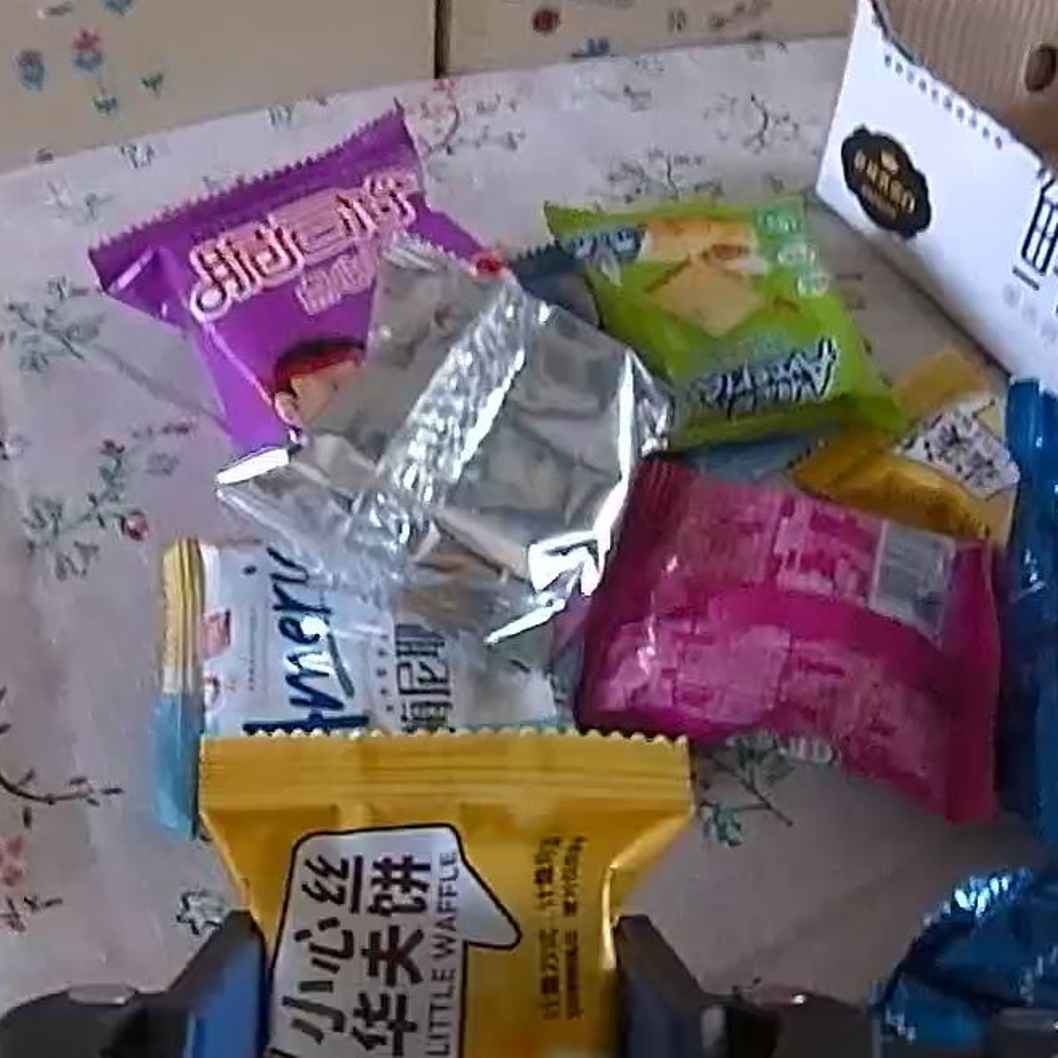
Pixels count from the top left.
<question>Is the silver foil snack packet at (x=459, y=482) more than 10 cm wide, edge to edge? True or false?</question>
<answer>false</answer>
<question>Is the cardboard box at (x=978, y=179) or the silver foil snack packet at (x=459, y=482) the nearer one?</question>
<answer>the silver foil snack packet</answer>
